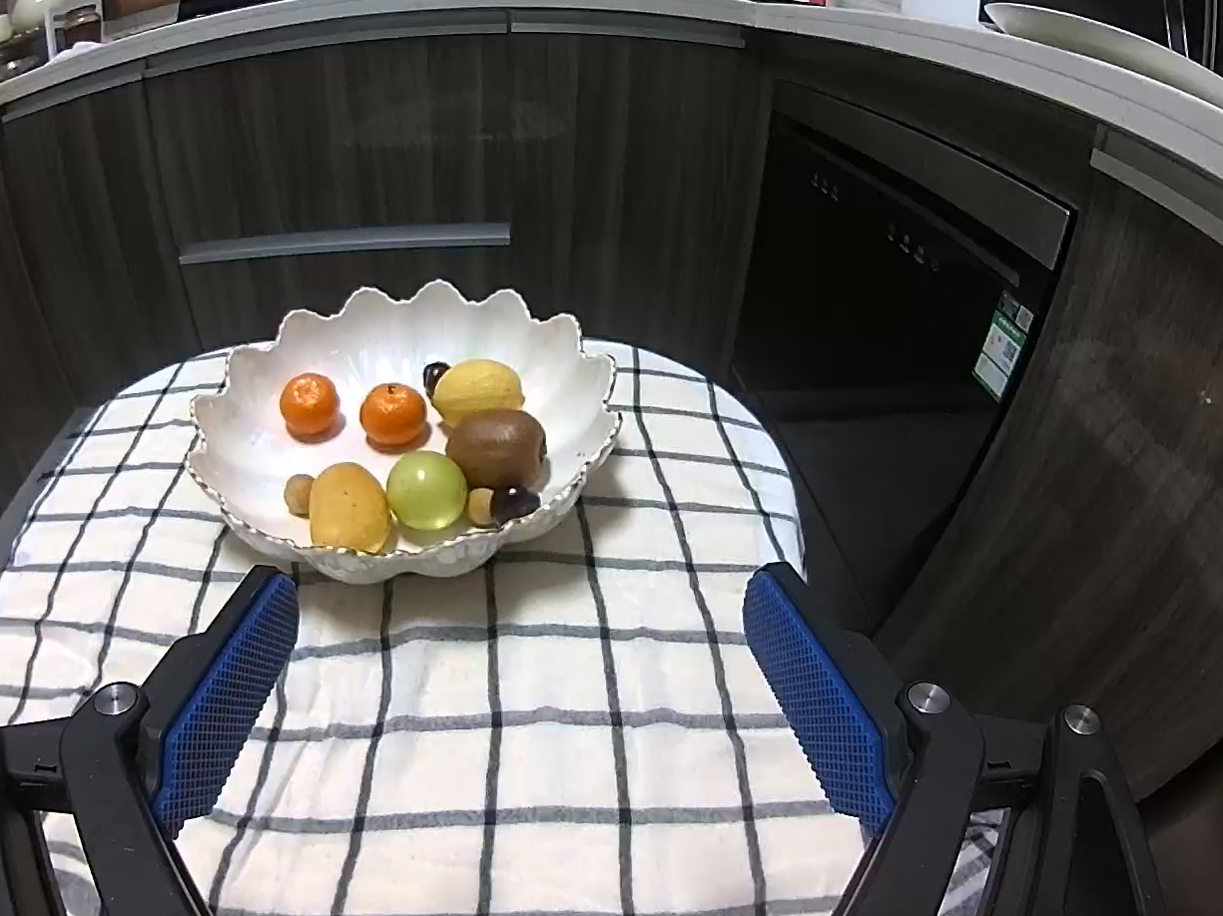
In the image, the built-in dishwasher at (901, 266) is, relative to the kiwi at (501, 447), on the right.
With the green round fruit at (423, 483) as the reference, the built-in dishwasher at (901, 266) lies to the right in the picture.
For horizontal centring in the image, the white scalloped bowl at (379, 338) has to move to the right.
Since the checked cloth at (535, 775) won't move, the built-in dishwasher at (901, 266) must go to the left in the image to meet it.
the on-screen vertical direction for getting the green round fruit at (423, 483) to the white scalloped bowl at (379, 338) is up
Vertical direction in the photo, the built-in dishwasher at (901, 266) to the kiwi at (501, 447): down.
Along the camera's depth axis, the checked cloth at (535, 775) relative to the white scalloped bowl at (379, 338) is closer.
the green round fruit at (423, 483) is the destination; in depth from the camera, the built-in dishwasher at (901, 266) goes closer
